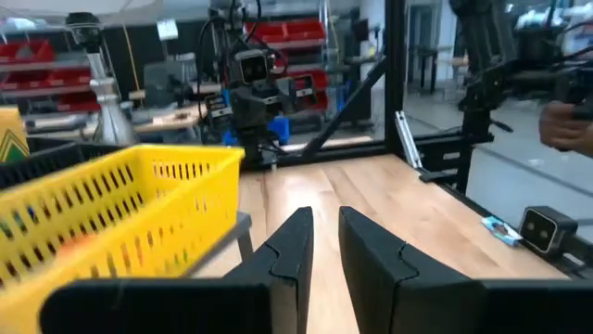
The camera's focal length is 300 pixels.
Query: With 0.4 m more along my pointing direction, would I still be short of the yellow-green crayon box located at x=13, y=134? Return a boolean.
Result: false
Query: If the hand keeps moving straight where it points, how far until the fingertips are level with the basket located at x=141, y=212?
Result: Close to 0.032 m.
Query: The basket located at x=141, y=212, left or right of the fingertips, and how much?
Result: Estimate: 0.087 m to the left.
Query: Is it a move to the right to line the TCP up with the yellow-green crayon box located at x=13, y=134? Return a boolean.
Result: false
